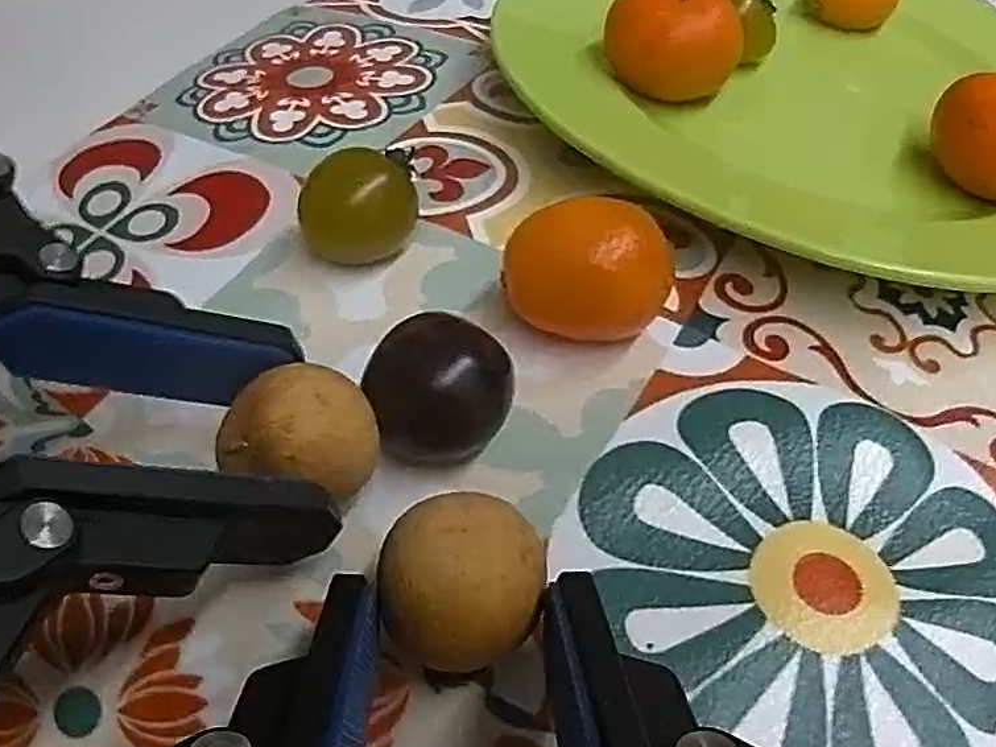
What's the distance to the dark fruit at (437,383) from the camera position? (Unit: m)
Relative to the camera, the dark fruit at (437,383) sits at a depth of 0.14 meters.
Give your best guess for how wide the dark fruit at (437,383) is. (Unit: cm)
The breadth of the dark fruit at (437,383) is about 3 centimeters.
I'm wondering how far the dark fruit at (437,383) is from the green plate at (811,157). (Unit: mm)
The distance separating the green plate at (811,157) and the dark fruit at (437,383) is roughly 139 millimeters.
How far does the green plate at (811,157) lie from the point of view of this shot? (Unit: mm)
The camera is separated from the green plate at (811,157) by 210 millimeters.
